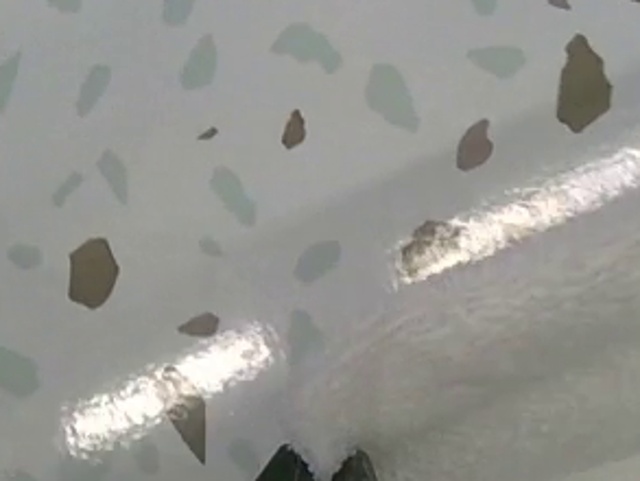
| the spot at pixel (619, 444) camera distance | 21.4 centimetres |
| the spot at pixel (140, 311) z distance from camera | 23.3 centimetres |
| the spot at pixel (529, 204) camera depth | 22.3 centimetres |
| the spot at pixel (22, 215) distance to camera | 24.0 centimetres |
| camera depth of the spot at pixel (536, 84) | 22.6 centimetres |
